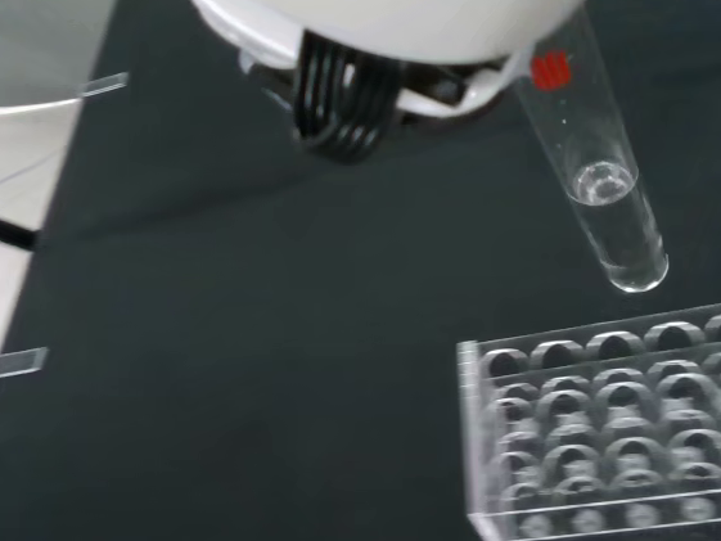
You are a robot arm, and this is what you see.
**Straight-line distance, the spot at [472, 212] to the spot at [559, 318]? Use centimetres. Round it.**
10 centimetres

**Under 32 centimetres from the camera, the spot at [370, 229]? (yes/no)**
no

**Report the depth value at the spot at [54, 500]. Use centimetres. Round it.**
48 centimetres

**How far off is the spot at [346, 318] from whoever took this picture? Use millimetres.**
479 millimetres

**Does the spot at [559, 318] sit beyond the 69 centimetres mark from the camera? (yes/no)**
no

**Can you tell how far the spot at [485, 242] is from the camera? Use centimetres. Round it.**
48 centimetres

